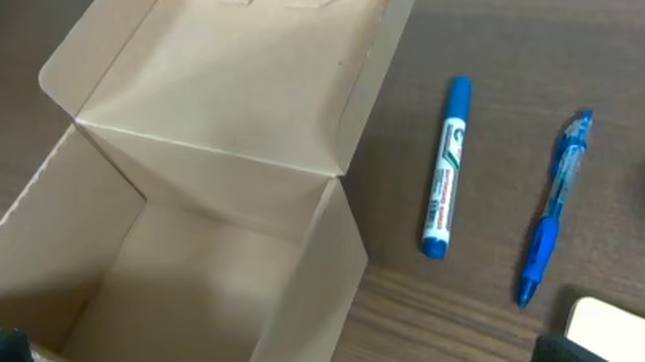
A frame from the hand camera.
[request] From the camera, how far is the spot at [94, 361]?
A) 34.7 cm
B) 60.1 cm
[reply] A) 34.7 cm
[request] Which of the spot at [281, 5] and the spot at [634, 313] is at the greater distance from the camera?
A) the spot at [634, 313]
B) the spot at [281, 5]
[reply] B) the spot at [281, 5]
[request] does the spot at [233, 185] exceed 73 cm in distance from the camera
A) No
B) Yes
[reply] A) No
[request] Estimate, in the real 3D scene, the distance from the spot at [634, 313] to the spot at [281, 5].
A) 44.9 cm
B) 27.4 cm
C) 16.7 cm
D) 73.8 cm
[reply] B) 27.4 cm
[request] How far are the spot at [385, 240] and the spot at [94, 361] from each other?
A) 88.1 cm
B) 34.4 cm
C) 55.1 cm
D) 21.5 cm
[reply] D) 21.5 cm
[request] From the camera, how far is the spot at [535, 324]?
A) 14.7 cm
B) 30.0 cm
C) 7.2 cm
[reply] B) 30.0 cm
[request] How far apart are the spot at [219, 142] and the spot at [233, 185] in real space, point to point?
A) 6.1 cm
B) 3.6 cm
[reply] B) 3.6 cm
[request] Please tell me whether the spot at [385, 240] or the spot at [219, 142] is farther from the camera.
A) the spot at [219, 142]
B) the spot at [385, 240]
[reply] B) the spot at [385, 240]
